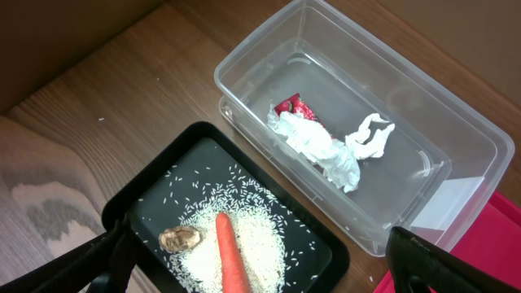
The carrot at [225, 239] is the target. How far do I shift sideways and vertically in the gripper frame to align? left: 0.045 m / down: 0.180 m
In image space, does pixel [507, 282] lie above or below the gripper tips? below
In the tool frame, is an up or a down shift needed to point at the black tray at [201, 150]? down
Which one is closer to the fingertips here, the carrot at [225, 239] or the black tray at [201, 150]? the carrot
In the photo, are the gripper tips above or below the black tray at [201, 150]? below
